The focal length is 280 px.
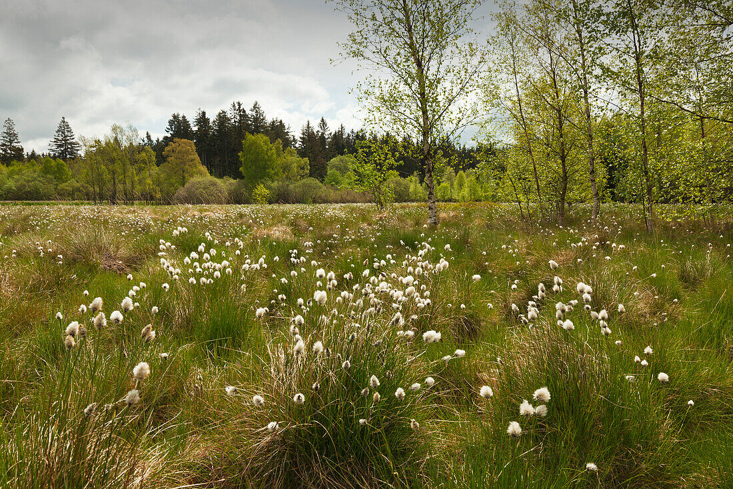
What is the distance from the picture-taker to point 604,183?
19.5m

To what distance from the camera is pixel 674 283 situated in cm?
464

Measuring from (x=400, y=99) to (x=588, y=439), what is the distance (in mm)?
13190

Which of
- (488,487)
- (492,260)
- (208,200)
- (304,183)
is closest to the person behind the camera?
(488,487)

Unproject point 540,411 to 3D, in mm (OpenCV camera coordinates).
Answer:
(984, 948, 1589)

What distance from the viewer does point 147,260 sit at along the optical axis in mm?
5898

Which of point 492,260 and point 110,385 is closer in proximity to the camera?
point 110,385

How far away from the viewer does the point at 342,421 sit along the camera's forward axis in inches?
65.4

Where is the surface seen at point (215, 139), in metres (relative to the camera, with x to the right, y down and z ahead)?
(-42.13, -29.39, 78.25)

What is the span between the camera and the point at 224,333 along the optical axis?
121 inches

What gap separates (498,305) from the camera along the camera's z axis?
4.32 meters

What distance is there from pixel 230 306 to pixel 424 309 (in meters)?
2.40

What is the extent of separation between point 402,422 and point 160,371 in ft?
6.35

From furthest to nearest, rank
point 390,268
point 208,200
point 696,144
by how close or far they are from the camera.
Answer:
1. point 208,200
2. point 696,144
3. point 390,268

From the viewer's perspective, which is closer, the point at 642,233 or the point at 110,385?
the point at 110,385

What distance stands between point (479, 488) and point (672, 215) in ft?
36.1

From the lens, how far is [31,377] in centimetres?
216

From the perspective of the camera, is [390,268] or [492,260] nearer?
[390,268]

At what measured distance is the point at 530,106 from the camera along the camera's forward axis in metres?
12.8

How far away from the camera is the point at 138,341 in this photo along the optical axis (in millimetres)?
2055

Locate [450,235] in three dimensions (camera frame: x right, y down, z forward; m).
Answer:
(2.68, -0.28, 8.98)

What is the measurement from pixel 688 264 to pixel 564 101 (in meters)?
8.99

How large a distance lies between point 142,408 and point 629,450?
10.6 ft
